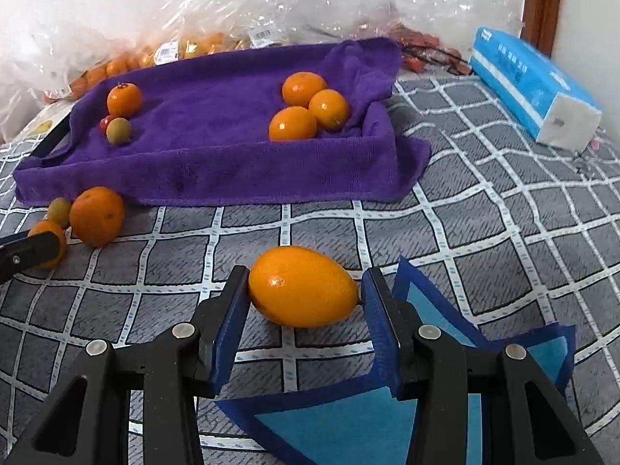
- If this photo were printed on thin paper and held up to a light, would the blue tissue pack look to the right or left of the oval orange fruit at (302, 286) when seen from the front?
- Right.
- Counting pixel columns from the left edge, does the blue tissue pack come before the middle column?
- No.
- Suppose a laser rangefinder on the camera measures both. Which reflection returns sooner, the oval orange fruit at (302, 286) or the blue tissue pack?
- The oval orange fruit.
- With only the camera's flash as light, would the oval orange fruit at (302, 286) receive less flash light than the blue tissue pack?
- No.
